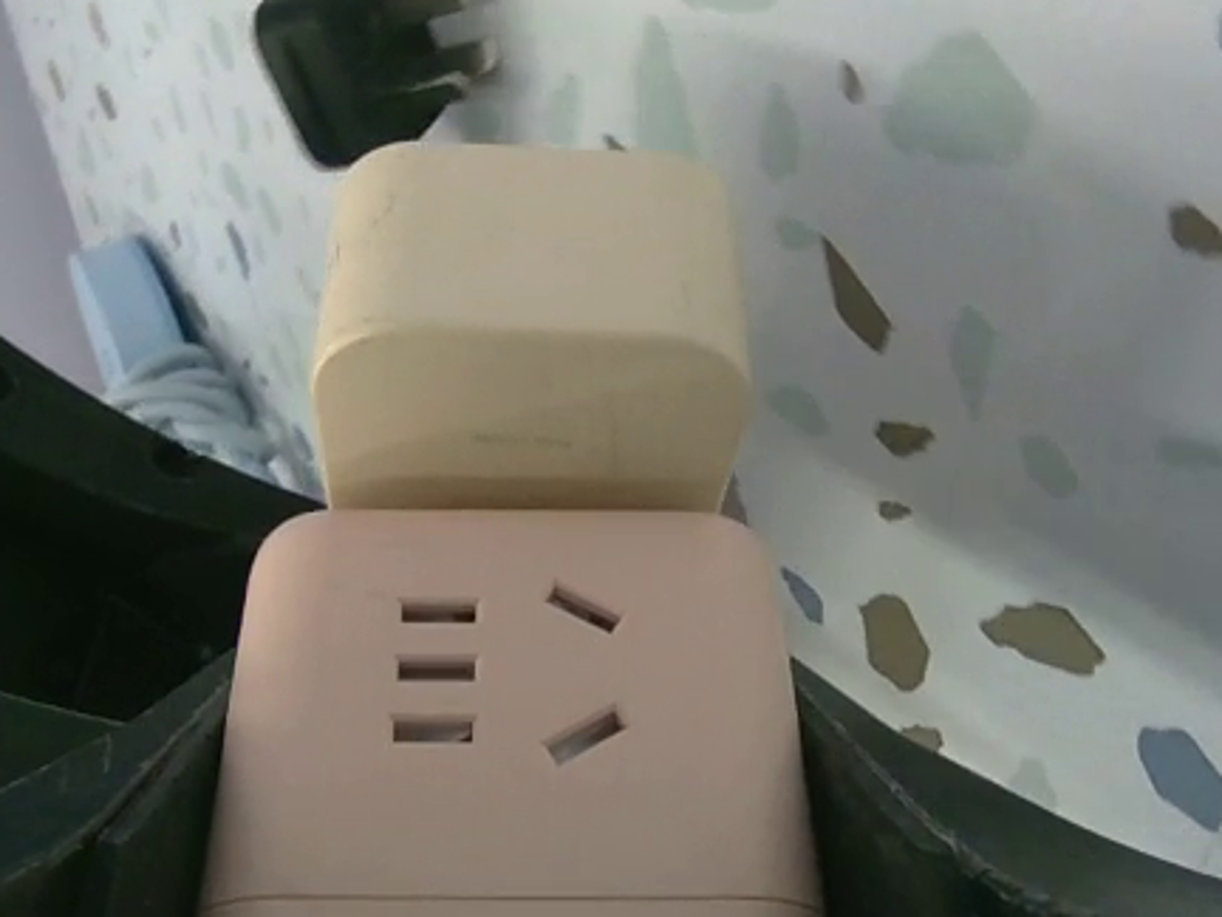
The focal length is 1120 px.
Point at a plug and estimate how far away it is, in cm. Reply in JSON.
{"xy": [371, 41], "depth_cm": 21.5}
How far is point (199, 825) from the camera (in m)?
0.102
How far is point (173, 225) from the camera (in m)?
0.443
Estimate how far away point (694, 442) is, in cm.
11.9
